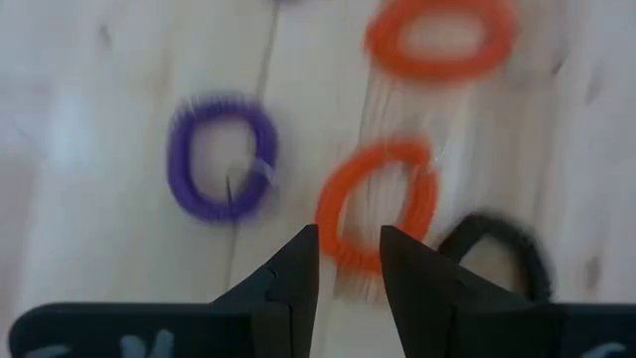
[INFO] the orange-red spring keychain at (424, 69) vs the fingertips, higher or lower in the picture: Higher.
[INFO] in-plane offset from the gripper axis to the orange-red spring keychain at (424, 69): Right: 1.3 inches, up: 2.0 inches.
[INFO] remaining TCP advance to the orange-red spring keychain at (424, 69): 1.9 inches.
